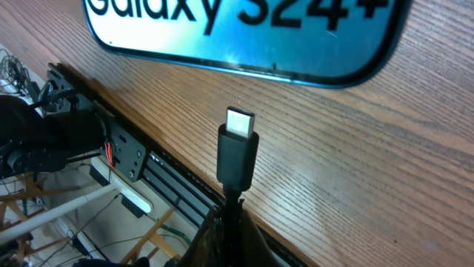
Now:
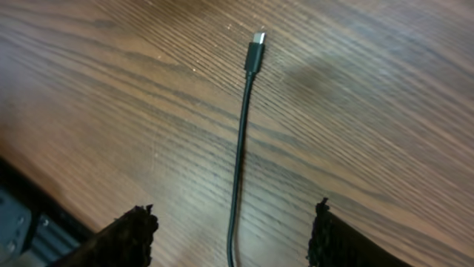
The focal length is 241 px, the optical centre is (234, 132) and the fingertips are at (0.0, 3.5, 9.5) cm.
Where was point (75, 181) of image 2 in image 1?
[172, 127]
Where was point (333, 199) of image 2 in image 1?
[388, 130]
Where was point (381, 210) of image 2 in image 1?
[431, 136]
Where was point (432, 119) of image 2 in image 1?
out of view
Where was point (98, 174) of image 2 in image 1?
[190, 120]
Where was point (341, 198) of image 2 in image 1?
[395, 128]
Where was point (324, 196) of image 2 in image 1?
[379, 127]
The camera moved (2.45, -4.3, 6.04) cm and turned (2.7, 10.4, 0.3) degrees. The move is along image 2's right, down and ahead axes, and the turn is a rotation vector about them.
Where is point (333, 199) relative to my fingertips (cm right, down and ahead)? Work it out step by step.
Same point in image 1: (388, 130)
Lens distortion: small
Without the rotation = (388, 130) rotated by (-2.7, -10.4, -0.3) degrees = (332, 140)
Shift in y = 140 - 199 = -59 px
Pixels from centre = 140 - 132 = 8 px
Depth = (focal length · move down - pixels from centre · move ahead) / shift = (241 · (-4.3) - 8 · 6.04) / (-59) = (-1036.3 - 48.32) / (-59) = -1084.62 / (-59) = 18.4 cm
Right of the camera = (x - centre x) · depth / focal length = (333 - 234) · 18.4 / 241 = 7.6 cm
Down from the camera = (y - centre y) · depth / focal length = (199 - 132) · 18.4 / 241 = 5.1 cm
Offset = (right, down, depth) - fingertips = (7.6, 5.1, 18.4) - (0.0, 3.5, 9.5) = (7.6, 1.6, 8.9) cm
Between the fingers? no
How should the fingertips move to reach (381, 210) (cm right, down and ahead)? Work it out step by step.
Same point in image 1: (431, 136)
Lens distortion: small
Without the rotation = (431, 136) rotated by (-2.7, -10.4, -0.3) degrees = (367, 145)
Shift in y = 145 - 210 = -65 px
Pixels from centre = 145 - 132 = 13 px
Depth = (focal length · move down - pixels from centre · move ahead) / shift = (241 · (-4.3) - 13 · 6.04) / (-65) = (-1036.3 - 78.52) / (-65) = -1114.82 / (-65) = 17.2 cm
Right of the camera = (x - centre x) · depth / focal length = (381 - 234) · 17.2 / 241 = 10.5 cm
Down from the camera = (y - centre y) · depth / focal length = (210 - 132) · 17.2 / 241 = 5.6 cm
Offset = (right, down, depth) - fingertips = (10.5, 5.6, 17.2) - (0.0, 3.5, 9.5) = (10.5, 2.1, 7.7) cm
Between the fingers? no
